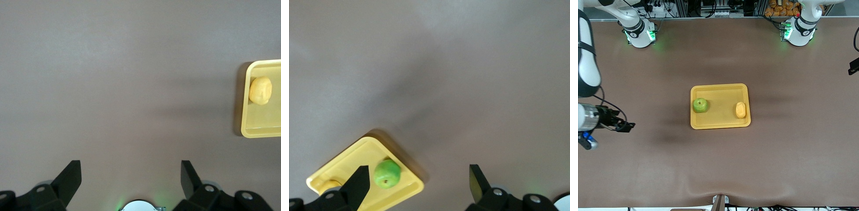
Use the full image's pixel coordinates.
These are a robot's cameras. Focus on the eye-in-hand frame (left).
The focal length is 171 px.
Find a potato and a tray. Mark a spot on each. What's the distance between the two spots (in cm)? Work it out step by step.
Potato: at (261, 90), depth ≈ 51.2 cm
Tray: at (246, 116), depth ≈ 56.9 cm
Difference across the image ≈ 8.0 cm
Depth difference = 56.9 − 51.2 = 5.7 cm
Straight-line distance = √(difference across the image² + depth difference²) = √(8.0² + 5.7²) = 9.8 cm
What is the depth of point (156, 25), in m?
0.52
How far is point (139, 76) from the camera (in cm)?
56.1
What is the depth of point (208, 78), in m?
0.56
